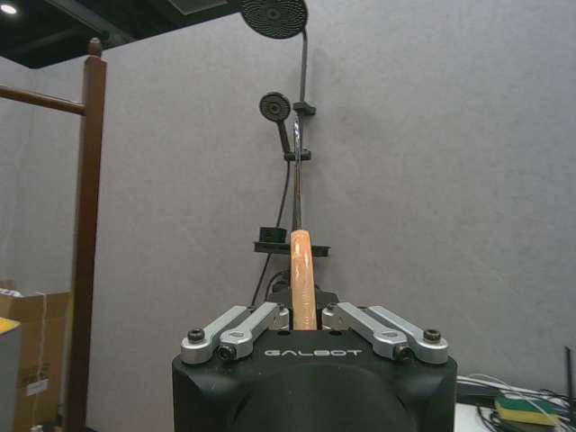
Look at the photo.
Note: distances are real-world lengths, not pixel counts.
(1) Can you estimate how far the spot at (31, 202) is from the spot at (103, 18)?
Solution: about 259 cm
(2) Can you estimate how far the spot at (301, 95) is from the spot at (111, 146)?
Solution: about 119 cm
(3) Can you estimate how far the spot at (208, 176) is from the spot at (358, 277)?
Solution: about 82 cm
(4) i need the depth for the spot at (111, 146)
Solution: about 196 cm
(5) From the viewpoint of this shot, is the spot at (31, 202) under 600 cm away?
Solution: yes
